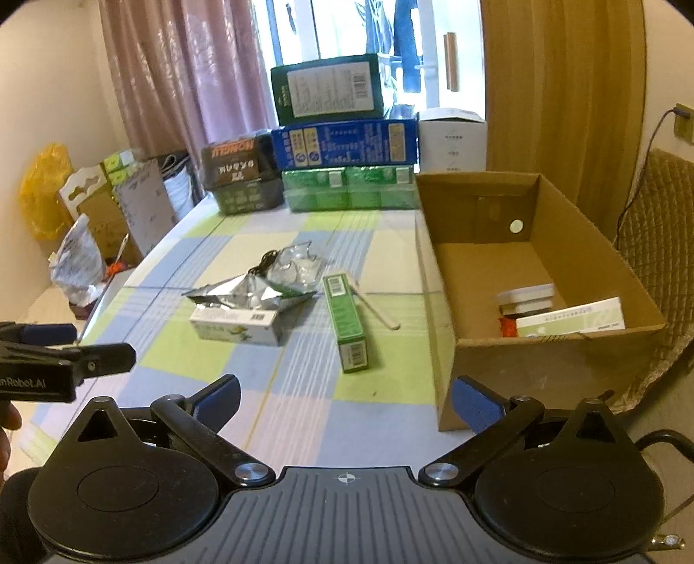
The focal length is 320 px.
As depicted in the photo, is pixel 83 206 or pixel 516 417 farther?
pixel 83 206

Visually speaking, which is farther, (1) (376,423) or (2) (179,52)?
(2) (179,52)

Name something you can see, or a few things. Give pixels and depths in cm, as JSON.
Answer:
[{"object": "silver foil pouch", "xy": [243, 297], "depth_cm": 44.0}, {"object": "open cardboard box", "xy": [560, 343], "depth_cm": 19.5}, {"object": "green carton", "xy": [345, 321], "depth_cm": 34.3}, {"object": "white carton", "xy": [237, 328], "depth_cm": 39.4}, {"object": "white medicine box", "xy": [573, 323], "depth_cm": 26.9}, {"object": "wooden stick", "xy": [378, 308], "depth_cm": 42.9}]

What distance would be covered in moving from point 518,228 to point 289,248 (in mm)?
387

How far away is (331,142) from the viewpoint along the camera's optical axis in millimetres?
561

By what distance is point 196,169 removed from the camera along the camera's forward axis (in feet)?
5.208

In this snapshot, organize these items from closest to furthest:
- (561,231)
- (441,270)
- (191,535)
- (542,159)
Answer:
(191,535) < (561,231) < (441,270) < (542,159)

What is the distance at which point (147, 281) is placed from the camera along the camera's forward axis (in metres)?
0.559

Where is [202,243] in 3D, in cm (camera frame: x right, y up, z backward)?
(-30.4, 12.1, -63.6)

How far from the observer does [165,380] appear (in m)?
0.373

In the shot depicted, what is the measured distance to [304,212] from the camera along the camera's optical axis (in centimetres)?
67.2

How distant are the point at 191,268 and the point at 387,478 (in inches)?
23.67

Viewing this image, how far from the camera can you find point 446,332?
237mm

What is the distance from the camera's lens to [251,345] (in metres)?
0.407

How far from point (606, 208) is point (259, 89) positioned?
156.7 centimetres

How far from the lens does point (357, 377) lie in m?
0.353

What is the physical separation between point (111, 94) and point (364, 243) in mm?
2070

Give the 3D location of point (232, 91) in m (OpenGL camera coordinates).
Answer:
(-0.583, 1.069, -1.345)
